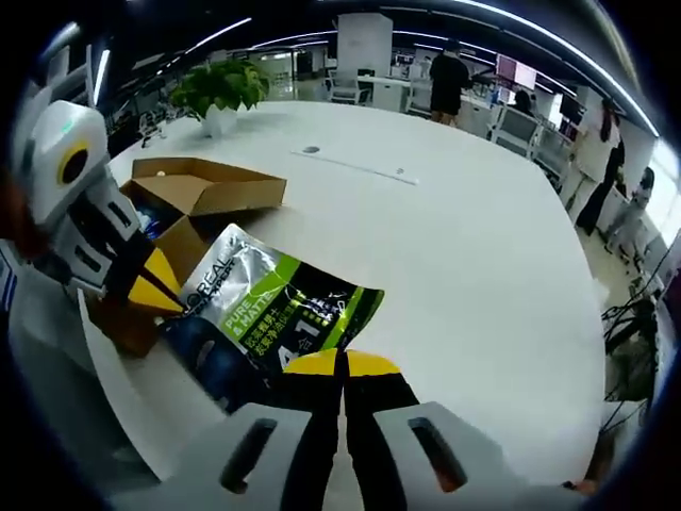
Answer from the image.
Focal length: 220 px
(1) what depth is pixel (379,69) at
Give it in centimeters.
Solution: About 387.7 centimeters from the camera.
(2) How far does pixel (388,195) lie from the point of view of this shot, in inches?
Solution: 14.1 inches, roughly.
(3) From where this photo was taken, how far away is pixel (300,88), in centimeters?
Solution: Its depth is about 416.9 centimeters.
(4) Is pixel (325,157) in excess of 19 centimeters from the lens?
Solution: yes
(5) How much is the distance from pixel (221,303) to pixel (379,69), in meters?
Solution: Roughly 5.745 meters in a straight line.
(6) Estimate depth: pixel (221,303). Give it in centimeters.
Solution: 14.6 centimeters from the camera.
